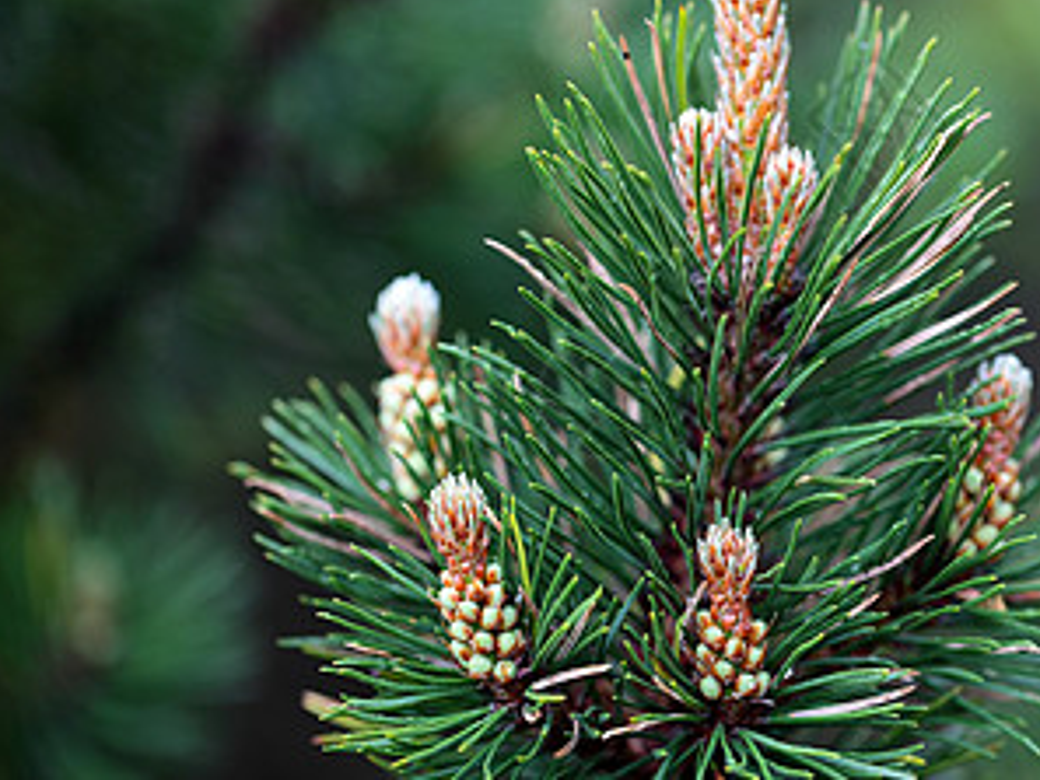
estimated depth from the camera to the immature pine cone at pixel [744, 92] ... 30.5 cm
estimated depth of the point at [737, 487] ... 31.7 cm
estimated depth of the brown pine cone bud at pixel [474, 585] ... 29.6 cm
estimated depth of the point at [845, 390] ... 32.3 cm
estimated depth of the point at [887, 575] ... 32.8 cm
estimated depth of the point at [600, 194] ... 30.4 cm
